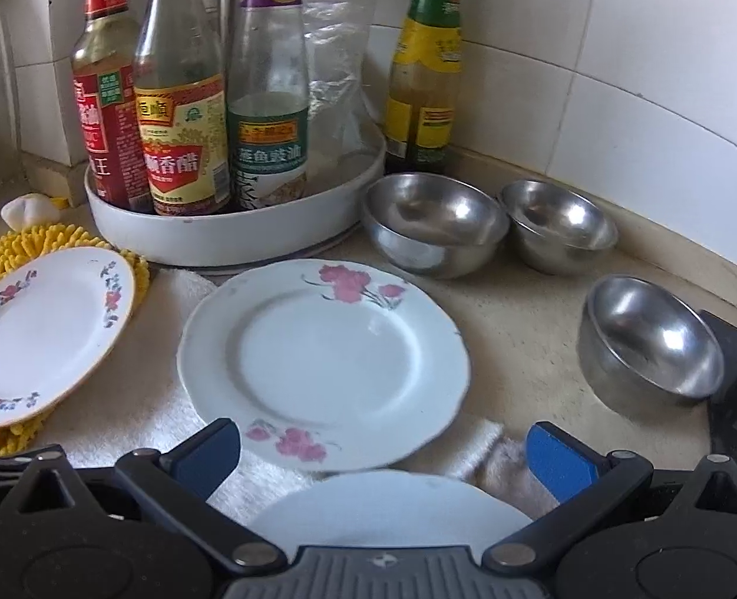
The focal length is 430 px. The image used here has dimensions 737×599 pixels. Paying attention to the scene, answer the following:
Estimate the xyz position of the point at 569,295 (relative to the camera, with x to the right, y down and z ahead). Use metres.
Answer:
(0.180, -0.005, 0.361)

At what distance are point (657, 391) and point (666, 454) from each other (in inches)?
2.87

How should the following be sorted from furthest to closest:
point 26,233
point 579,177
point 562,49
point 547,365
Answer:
point 579,177
point 562,49
point 26,233
point 547,365

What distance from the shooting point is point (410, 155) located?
1.400ft

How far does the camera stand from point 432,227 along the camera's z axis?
364 mm

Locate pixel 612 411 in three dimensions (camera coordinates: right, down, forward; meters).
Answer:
(0.172, 0.078, 0.266)

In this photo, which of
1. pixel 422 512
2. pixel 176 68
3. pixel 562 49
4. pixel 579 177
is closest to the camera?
pixel 422 512

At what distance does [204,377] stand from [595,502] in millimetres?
219

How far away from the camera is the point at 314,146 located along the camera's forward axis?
35.2cm

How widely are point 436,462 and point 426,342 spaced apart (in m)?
0.09

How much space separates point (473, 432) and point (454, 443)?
15 mm

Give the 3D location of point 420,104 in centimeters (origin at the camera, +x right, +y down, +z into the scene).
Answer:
(4.9, -18.9, 39.1)

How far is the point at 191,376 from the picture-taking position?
0.23 metres

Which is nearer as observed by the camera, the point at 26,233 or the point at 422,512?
the point at 422,512

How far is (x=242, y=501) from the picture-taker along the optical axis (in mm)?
200

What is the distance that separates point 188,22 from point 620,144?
0.41 metres

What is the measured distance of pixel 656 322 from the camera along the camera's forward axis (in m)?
0.28

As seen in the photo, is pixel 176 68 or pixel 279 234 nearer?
pixel 176 68

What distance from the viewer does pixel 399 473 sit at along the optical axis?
0.656ft

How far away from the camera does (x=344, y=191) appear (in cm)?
34.1

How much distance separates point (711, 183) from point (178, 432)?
533 millimetres

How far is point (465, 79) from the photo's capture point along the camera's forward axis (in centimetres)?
43.2

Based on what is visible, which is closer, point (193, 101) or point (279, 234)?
point (193, 101)
